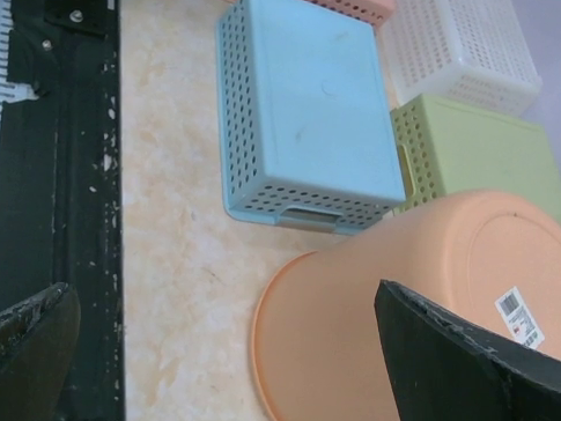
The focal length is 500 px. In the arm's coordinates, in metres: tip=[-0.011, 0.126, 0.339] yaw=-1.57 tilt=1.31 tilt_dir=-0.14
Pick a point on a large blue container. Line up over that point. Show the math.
Large blue container: pixel (312, 177)
Spot straight below the gripper: (55, 387)
Error right in the image ≈ 0.220 m
Error up in the image ≈ 0.214 m
Image right, in the arm's axes = (cos(yaw), sin(yaw)) = (cos(-1.57), sin(-1.57)) = (0.001, -1.000)
Image up, in the arm's axes = (-sin(yaw), cos(yaw)) = (1.000, 0.001)
Move = error right × image right + error up × image up = 0.220 × (0.001, -1.000) + 0.214 × (1.000, 0.001) = (0.214, -0.220) m
New position = tip + move = (-0.011, 0.126) + (0.214, -0.220) = (0.203, -0.094) m
Length of the move = √(0.214² + (-0.220)²) = 0.307 m
Lined up to begin with (within 0.02 m)? 0.307 ≥ 0.02, so no
